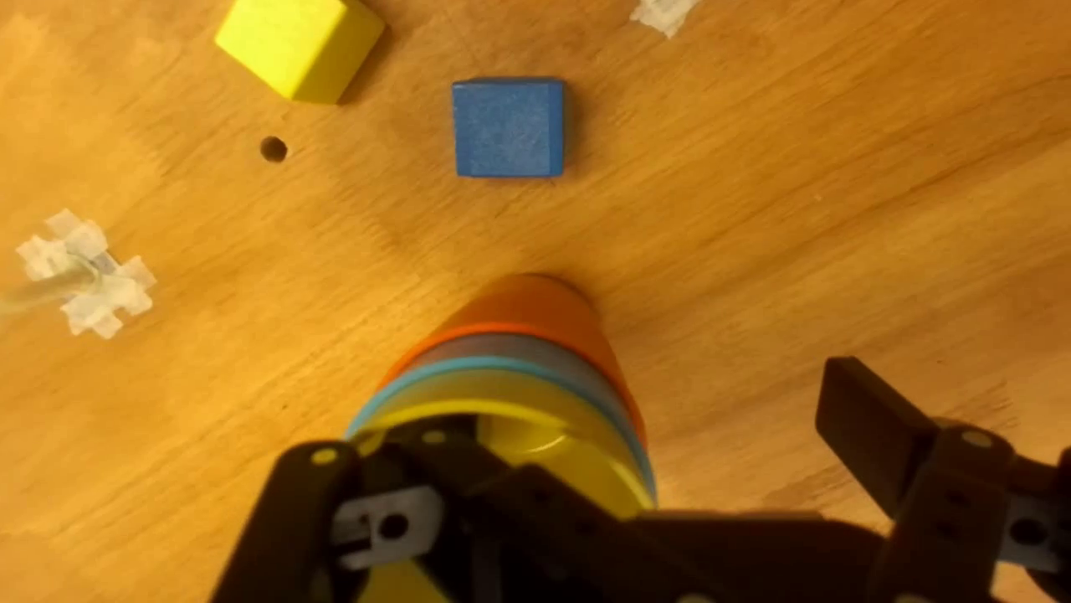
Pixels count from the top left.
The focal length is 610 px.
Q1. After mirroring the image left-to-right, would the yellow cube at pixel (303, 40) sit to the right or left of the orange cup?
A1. right

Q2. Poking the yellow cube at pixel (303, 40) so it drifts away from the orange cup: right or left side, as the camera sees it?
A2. right

